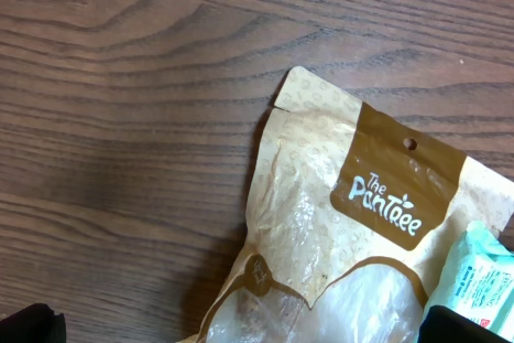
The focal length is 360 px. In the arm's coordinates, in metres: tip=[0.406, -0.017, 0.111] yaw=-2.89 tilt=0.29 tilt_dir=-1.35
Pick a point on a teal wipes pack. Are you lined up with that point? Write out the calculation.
Teal wipes pack: pixel (512, 290)
Spot straight below the gripper: (226, 224)
Gap right in the picture ≈ 0.148 m
Gap up in the picture ≈ -0.027 m
Picture right, in the arm's axes = (cos(yaw), sin(yaw)) = (cos(-2.89), sin(-2.89)) = (-0.969, -0.249)
Picture up, in the arm's axes = (-sin(yaw), cos(yaw)) = (0.249, -0.969)
Move = gap right × picture right + gap up × picture up = 0.148 × (-0.969, -0.249) + (-0.027) × (0.249, -0.969) = (-0.150, -0.011) m
Target = tip + move = (0.406, -0.017) + (-0.150, -0.011) = (0.256, -0.028) m
Distance to move = √((-0.150)² + (-0.011)²) = 0.150 m
Lined up (within 0.02 m)? 0.150 ≥ 0.02, so no
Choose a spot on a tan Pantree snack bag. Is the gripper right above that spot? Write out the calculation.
Tan Pantree snack bag: pixel (368, 194)
Spot straight below the gripper: (226, 224)
Gap right in the picture ≈ 0.073 m
Gap up in the picture ≈ 0.022 m
Picture right, in the arm's axes = (cos(yaw), sin(yaw)) = (cos(-2.89), sin(-2.89)) = (-0.969, -0.249)
Picture up, in the arm's axes = (-sin(yaw), cos(yaw)) = (0.249, -0.969)
Move = gap right × picture right + gap up × picture up = 0.073 × (-0.969, -0.249) + 0.022 × (0.249, -0.969) = (-0.065, -0.039) m
Target = tip + move = (0.406, -0.017) + (-0.065, -0.039) = (0.341, -0.056) m
Distance to move = √((-0.065)² + (-0.039)²) = 0.076 m
Lined up (within 0.02 m)? 0.076 ≥ 0.02, so no
